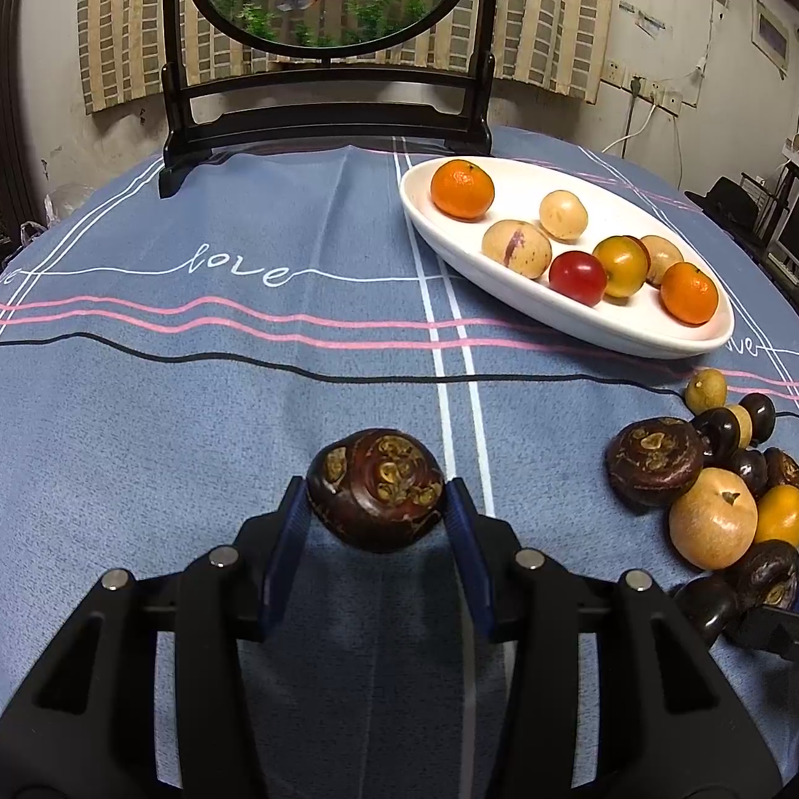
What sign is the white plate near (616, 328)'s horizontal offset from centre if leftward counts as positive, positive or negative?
Negative.
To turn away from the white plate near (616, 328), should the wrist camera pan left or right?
Left.
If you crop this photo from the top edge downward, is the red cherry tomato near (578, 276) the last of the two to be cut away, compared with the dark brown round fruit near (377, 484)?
No.
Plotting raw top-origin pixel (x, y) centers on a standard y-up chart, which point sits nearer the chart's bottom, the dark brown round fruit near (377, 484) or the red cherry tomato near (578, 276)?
The red cherry tomato.
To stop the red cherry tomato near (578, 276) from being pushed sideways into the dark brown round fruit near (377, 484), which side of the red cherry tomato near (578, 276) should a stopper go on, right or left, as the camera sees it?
Left.
